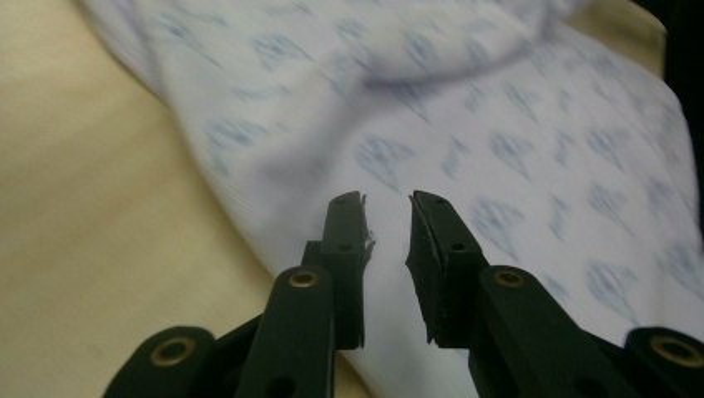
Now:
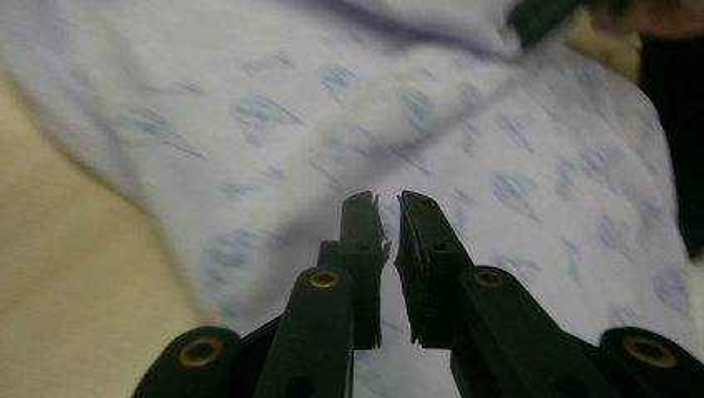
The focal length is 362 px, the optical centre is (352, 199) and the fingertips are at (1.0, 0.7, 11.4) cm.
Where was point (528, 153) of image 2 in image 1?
[530, 119]
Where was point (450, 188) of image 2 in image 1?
[447, 135]
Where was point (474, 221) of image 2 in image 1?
[465, 166]
